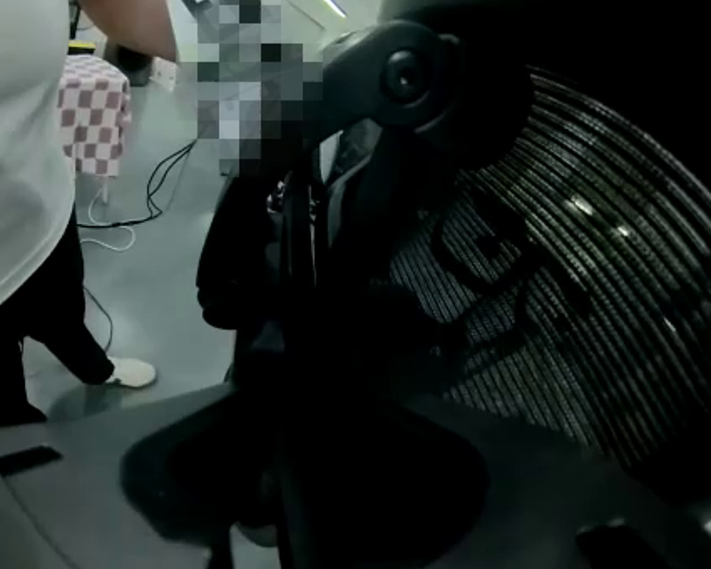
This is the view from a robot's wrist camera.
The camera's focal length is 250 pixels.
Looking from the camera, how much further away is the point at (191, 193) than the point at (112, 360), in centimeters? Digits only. 81.8
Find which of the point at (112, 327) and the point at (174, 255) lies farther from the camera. point at (174, 255)
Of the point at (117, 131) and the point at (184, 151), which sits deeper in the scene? point at (184, 151)
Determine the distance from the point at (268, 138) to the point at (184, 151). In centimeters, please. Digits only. 242.5
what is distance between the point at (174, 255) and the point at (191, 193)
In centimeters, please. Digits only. 65.0
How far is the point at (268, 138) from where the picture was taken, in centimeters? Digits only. 17.8
